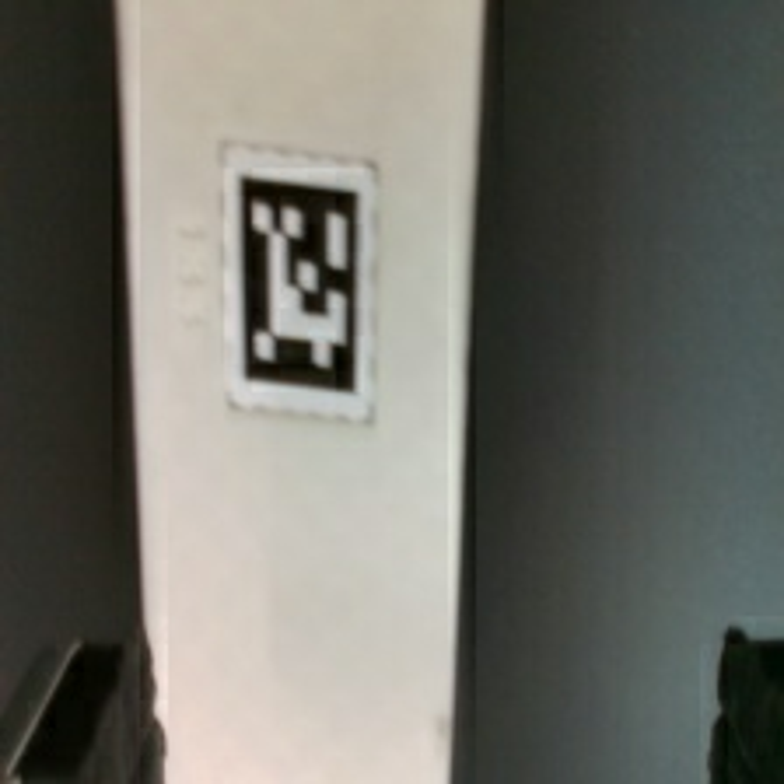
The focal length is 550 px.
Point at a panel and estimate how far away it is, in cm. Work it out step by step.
Pixel: (299, 386)
Opposite edges: (138, 392), (463, 392)
Size in the image = 463 - 138 = 325 px
True size: about 5.6 cm
Depth = focal length * true size / size in the image = 550 * 5.6 / 325 = 9.5 cm
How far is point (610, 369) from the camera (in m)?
0.126
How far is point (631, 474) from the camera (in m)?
0.130
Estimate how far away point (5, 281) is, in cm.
12.6
